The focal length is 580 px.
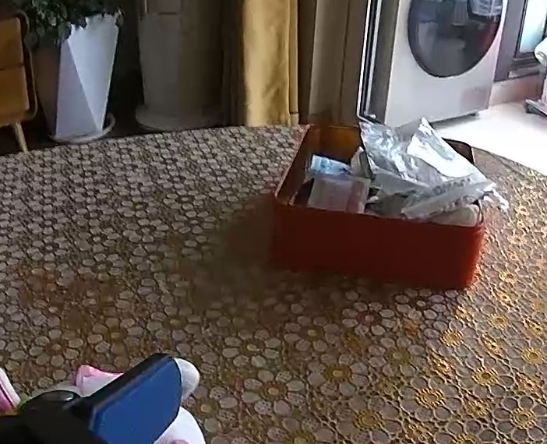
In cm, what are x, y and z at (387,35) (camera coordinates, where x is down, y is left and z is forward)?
(-61.3, -36.2, 181.9)

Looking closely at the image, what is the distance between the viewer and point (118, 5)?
1.810 meters

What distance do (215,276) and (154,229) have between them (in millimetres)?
100

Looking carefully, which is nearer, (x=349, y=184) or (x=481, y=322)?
(x=481, y=322)

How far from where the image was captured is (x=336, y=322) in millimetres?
460

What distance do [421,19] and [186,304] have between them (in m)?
1.670

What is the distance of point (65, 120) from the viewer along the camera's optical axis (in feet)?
5.895

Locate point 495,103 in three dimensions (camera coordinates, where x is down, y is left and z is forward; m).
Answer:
(-0.530, -0.972, 2.410)

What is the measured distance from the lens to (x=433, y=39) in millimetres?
1929

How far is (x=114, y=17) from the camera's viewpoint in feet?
5.548

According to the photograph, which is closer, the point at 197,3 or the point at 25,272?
the point at 25,272

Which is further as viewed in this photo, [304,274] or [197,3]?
[197,3]

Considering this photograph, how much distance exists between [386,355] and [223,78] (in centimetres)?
151.6

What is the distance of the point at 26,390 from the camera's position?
38.9 cm

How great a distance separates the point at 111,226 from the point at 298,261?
0.647 ft

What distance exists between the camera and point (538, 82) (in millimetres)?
2481

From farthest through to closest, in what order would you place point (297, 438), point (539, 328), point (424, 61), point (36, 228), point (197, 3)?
point (424, 61)
point (197, 3)
point (36, 228)
point (539, 328)
point (297, 438)

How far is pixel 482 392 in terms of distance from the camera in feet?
1.283

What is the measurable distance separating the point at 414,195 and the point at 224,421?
22.6cm

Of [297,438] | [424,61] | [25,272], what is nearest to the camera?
[297,438]

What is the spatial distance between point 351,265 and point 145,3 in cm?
151.7

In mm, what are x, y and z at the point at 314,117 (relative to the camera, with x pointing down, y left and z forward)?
(-341, -129, 1879)

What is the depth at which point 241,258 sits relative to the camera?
533mm
